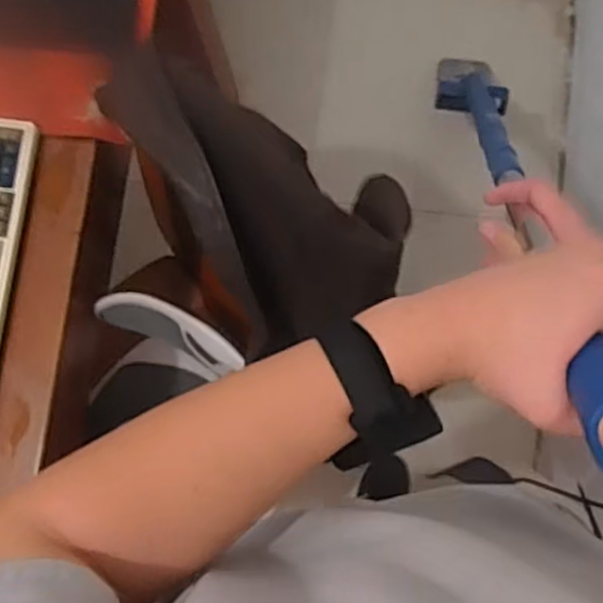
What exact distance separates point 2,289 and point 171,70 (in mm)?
367

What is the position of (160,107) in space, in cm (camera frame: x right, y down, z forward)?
(-13.3, -18.2, 68.7)

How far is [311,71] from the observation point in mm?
1836

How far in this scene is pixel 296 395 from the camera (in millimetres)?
368

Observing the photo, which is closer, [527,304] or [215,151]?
[527,304]

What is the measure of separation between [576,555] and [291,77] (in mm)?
1600

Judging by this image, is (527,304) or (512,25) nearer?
(527,304)

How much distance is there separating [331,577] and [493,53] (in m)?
1.716

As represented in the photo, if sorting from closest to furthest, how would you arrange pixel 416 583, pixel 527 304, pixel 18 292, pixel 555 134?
1. pixel 416 583
2. pixel 527 304
3. pixel 18 292
4. pixel 555 134

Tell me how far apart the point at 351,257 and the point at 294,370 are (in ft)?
1.208

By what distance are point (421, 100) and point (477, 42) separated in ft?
0.638

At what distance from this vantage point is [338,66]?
6.048ft

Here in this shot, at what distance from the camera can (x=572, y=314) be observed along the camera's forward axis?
36.4 cm

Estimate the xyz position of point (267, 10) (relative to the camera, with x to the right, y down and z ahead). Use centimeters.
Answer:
(-8.3, -71.9, 182.8)

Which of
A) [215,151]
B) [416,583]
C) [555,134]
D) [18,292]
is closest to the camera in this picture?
[416,583]

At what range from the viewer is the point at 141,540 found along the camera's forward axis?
34.3 centimetres

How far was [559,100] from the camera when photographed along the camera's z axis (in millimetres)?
1743

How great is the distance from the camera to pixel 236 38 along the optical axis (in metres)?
1.795

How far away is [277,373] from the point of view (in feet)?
1.227

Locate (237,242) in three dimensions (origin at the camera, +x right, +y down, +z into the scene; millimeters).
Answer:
(-64, -58, 717)

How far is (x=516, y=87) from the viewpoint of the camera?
5.882ft

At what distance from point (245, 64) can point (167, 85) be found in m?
1.183

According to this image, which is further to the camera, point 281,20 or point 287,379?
point 281,20
